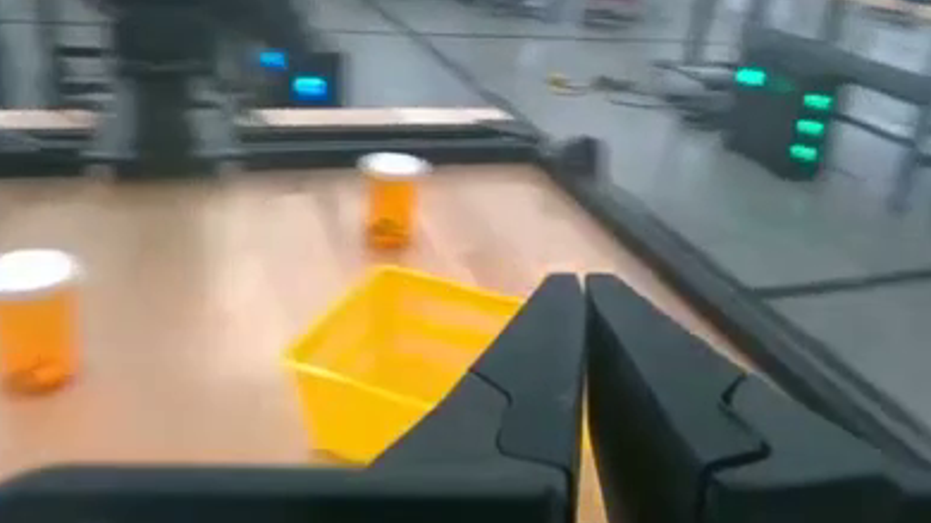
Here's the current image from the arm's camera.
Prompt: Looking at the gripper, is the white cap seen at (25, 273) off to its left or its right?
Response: left

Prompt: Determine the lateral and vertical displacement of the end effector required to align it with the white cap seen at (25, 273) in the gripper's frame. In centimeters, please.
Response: 25.5 left, then 12.5 down

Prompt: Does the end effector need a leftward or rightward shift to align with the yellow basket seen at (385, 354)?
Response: left

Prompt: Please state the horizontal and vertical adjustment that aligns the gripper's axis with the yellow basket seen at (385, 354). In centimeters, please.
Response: 7.7 left, then 20.0 down

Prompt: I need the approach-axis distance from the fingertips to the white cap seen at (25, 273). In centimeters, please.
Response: 26.0

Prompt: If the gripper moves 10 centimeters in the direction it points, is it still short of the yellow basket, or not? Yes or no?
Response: yes

